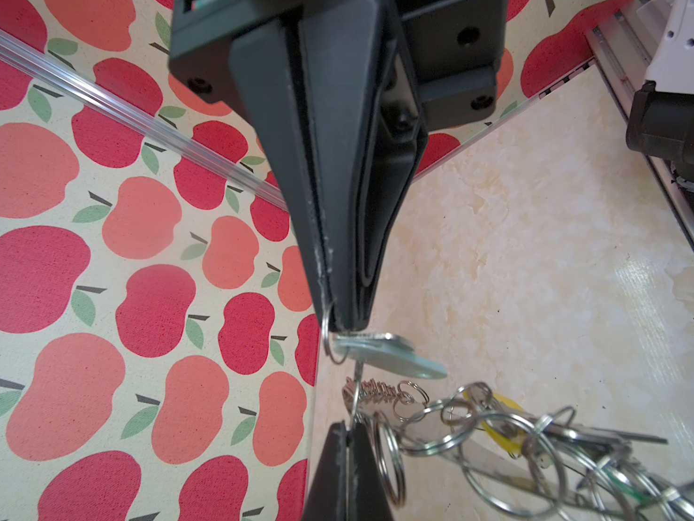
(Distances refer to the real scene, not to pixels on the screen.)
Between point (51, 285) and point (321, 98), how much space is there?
28.54 inches

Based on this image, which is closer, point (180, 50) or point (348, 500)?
point (348, 500)

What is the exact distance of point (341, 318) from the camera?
8.7 cm

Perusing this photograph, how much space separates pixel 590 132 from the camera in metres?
0.478

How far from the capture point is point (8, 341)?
1.686 feet

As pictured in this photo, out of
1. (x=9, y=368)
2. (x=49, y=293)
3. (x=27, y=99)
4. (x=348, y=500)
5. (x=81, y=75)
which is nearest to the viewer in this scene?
(x=348, y=500)

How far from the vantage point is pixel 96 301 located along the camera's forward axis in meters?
0.604

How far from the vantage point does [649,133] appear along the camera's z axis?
30.7 cm

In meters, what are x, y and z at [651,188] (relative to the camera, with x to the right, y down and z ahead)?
(0.385, -0.085, 0.399)

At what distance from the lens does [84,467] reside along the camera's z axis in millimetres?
523

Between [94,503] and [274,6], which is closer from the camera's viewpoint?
[274,6]

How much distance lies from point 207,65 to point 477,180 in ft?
1.979

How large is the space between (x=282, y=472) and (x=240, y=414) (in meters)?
0.159

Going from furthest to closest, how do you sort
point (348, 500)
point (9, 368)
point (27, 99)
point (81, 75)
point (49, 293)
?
point (81, 75)
point (27, 99)
point (49, 293)
point (9, 368)
point (348, 500)

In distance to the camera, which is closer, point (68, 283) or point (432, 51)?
point (432, 51)

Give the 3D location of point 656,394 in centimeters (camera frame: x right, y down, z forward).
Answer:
(32.9, 13.3, 33.8)

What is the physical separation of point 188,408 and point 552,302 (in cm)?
68.1

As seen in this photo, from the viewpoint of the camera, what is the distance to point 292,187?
8.6 centimetres

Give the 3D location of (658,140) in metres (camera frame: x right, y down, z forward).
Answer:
(0.301, -0.108, 0.305)

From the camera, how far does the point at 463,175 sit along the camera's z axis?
64.9cm

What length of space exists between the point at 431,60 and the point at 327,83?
0.048m

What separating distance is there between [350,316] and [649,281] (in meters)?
0.455

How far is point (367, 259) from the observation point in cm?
10.3
